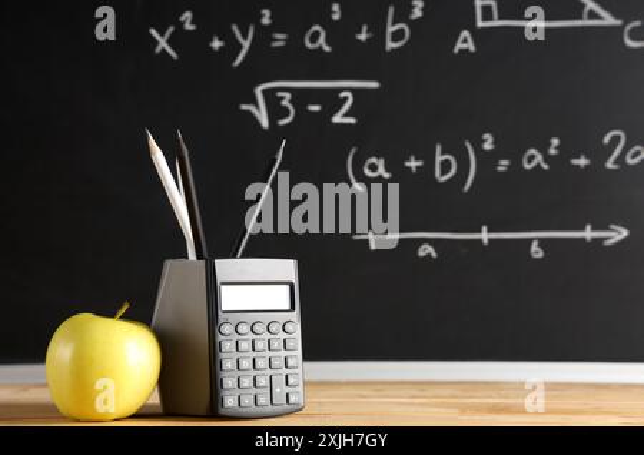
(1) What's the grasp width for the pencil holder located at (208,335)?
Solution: 3.6 inches
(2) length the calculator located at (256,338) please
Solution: 4.0 inches
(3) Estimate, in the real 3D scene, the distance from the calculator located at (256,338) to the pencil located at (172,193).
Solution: 4.5 inches
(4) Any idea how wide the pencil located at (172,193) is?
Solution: 0.3 inches
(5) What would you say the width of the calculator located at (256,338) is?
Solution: 2.3 inches
